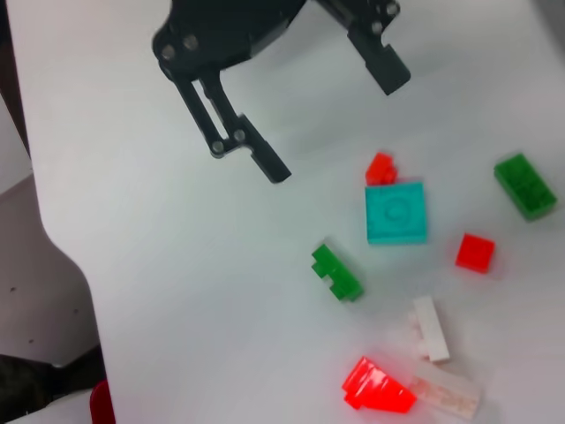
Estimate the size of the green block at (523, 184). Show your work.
Physical size ≈ 3.4 cm
Edge pixels: (506, 160), (544, 213)
Size in the image = √((544 − 506)² + (213 − 160)²) = 65 px
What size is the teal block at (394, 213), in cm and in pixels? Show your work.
Physical size ≈ 3.1 cm
Edge pixels: (367, 214), (426, 212)
Size in the image = √((426 − 367)² + (214 − 212)²) = 59 px
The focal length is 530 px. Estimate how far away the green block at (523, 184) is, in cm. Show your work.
Depth = focal length × physical size ÷ size in the image = 530 × 3.4 ÷ 65 = 27.7 cm
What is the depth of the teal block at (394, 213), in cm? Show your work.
Depth = focal length × physical size ÷ size in the image = 530 × 3.1 ÷ 59 = 27.8 cm
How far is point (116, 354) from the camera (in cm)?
30.5
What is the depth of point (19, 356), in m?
0.894
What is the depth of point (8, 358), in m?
0.917
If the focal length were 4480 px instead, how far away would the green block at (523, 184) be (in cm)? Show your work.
Depth = focal length × physical size ÷ size in the image = 4480 × 3.4 ÷ 65 = 234.3 cm
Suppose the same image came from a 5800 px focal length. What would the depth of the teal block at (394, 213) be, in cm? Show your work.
Depth = focal length × physical size ÷ size in the image = 5800 × 3.1 ÷ 59 = 304.7 cm
